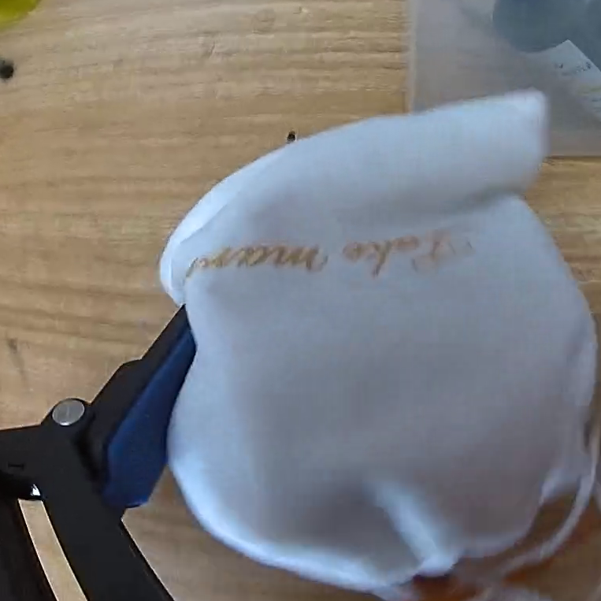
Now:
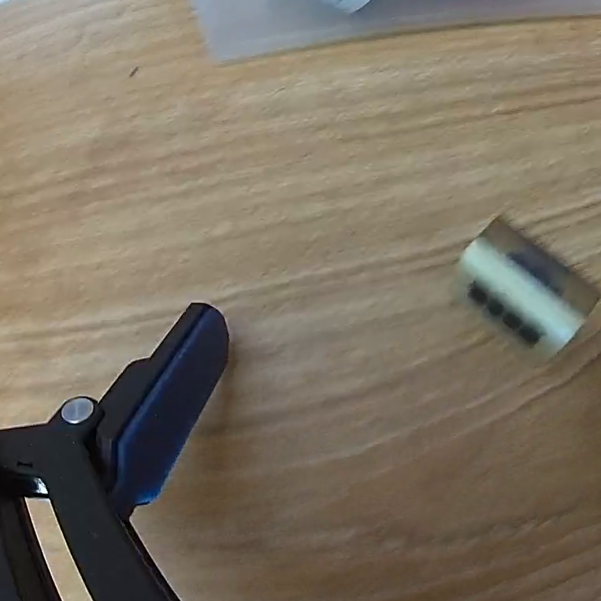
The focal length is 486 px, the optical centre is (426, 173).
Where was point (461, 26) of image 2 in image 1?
out of view
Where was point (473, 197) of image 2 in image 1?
out of view
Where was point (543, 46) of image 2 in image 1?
out of view
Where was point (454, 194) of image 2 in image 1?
out of view
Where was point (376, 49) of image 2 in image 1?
out of view
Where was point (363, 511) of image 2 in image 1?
out of view
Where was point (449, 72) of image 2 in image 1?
out of view
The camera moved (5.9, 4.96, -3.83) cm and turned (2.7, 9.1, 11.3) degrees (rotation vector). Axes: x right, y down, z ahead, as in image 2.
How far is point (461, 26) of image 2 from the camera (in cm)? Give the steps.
In image 1: out of view, so can't triangulate
Depth ~ 21.4 cm
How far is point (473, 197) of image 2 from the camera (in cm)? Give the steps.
In image 1: out of view, so can't triangulate
Depth ~ 15.6 cm
